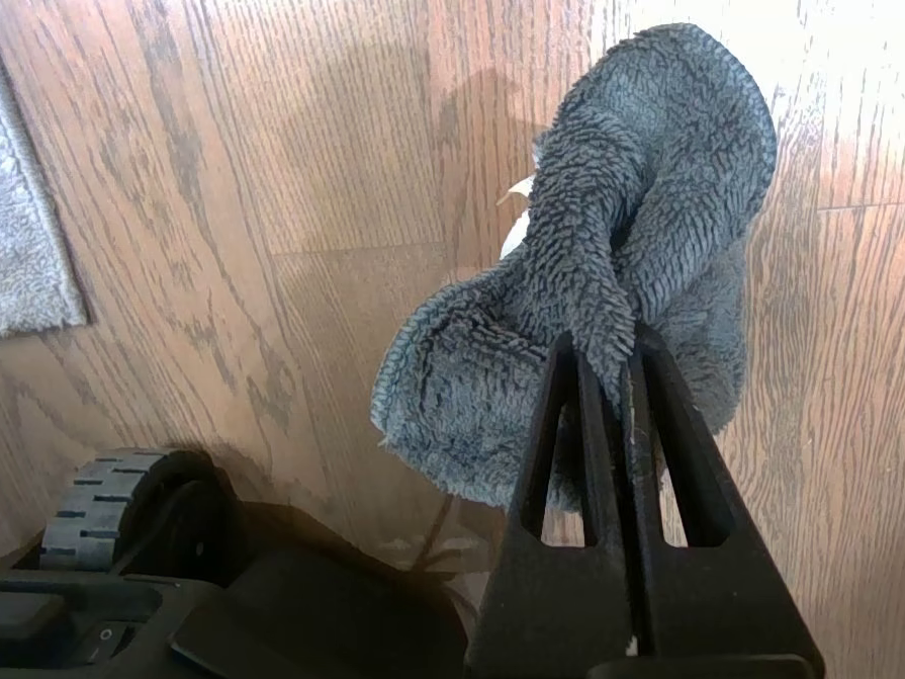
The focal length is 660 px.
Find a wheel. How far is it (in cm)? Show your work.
Location: (122, 482)
Edges: (84, 465), (142, 533)
Size in pixels = sqrt((142 - 84)^2 + (533 - 465)^2) = 89 px
Real size ≈ 6.3 cm
Distance from the camera = focal length * real size / size in pixels = 660 * 6.3 / 89 = 46.7 cm
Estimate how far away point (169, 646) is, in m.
0.340
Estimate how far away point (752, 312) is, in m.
0.471
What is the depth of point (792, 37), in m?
0.400
